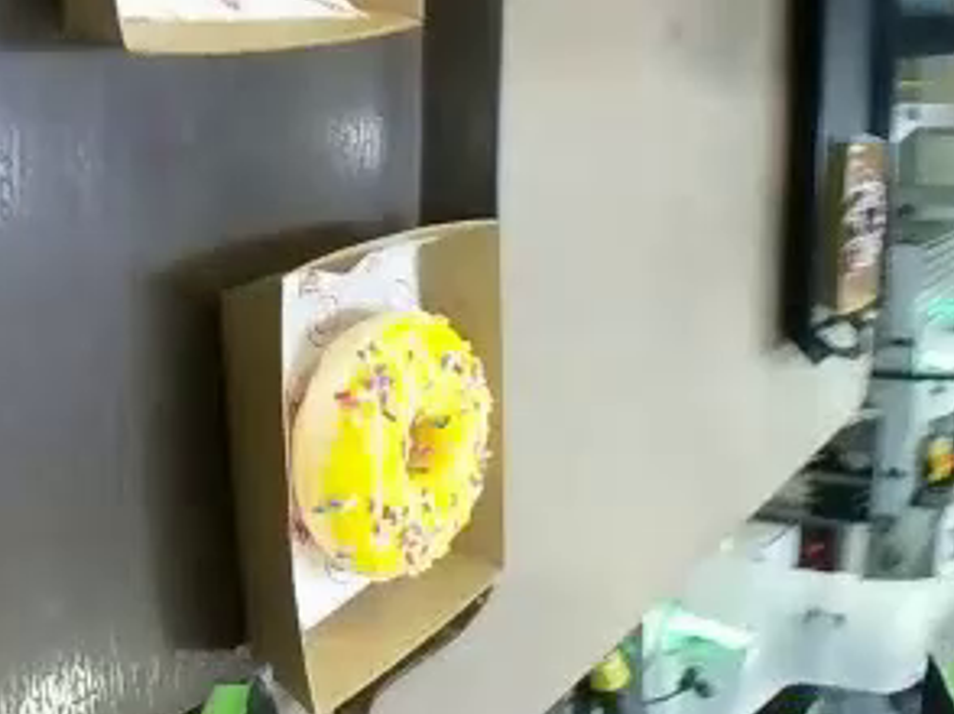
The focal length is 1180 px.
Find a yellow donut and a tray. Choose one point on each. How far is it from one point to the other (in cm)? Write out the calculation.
Yellow donut: at (394, 413), depth ~ 37.3 cm
Tray: at (27, 209), depth ~ 27.2 cm
Offset in the image plane ~ 9.7 cm
Depth offset = 37.3 - 27.2 = 10.1 cm
Distance = sqrt(offset in the image plane**2 + depth offset**2) = sqrt(9.7**2 + 10.1**2) = 14.0 cm
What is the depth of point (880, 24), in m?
1.10
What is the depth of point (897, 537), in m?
2.82
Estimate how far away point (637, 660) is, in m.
1.02
